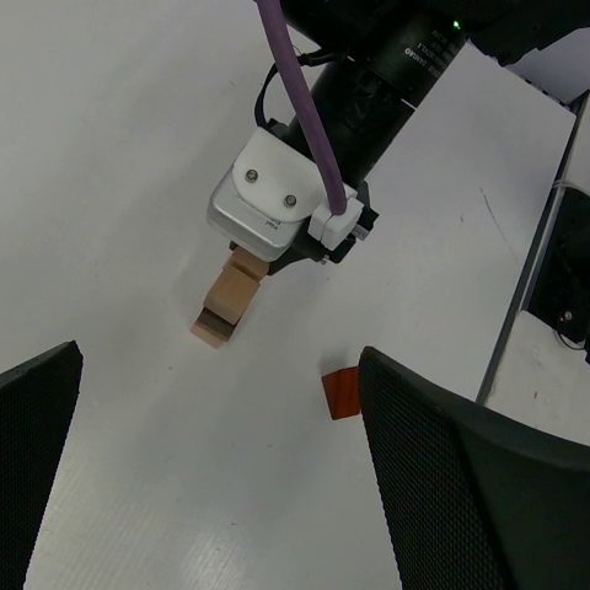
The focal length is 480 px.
How wide does the tan block at pixel (230, 295) measure? Report lengths in centimetres. A rough figure will do. My estimate is 3 cm.
What's the as-the-crow-flies distance from the tan block at pixel (230, 295) to the reddish-brown wooden block at pixel (342, 393)? Report lengths in centimetres. A rough figure will do. Approximately 16 cm.
Let me know the depth of the tan block at pixel (230, 295). Report lengths in centimetres. A rough figure will do. That's 36 cm.
